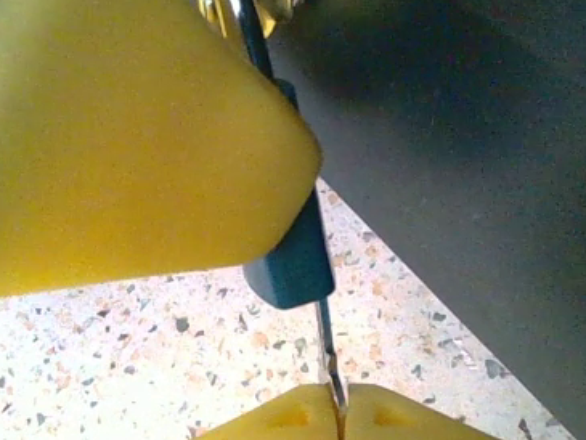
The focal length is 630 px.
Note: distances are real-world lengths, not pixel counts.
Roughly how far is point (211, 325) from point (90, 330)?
0.03m

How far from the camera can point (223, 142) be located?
57 mm

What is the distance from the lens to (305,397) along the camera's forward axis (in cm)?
8.7

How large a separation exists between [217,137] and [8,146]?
1.8 centimetres

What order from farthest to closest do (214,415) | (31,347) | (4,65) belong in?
(31,347) > (214,415) > (4,65)

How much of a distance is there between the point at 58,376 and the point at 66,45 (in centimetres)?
13.3

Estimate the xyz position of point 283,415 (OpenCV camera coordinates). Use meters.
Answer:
(-0.001, 0.025, 0.083)

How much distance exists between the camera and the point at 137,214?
0.05 meters

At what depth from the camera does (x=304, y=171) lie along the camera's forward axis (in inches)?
2.68

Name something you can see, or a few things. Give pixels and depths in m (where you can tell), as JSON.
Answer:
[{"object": "padlock", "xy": [286, 270], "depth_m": 0.075}, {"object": "key", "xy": [326, 349]}]

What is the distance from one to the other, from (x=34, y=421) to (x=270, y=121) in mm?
127

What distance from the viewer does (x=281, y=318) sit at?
0.463 ft

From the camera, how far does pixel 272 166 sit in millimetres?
64

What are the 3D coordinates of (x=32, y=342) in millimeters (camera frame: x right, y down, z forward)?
(-66, 31, 165)

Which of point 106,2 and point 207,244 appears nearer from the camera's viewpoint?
point 106,2

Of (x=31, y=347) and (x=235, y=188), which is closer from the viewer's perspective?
(x=235, y=188)

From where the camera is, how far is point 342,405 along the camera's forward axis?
0.279ft

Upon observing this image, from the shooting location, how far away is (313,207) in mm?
75
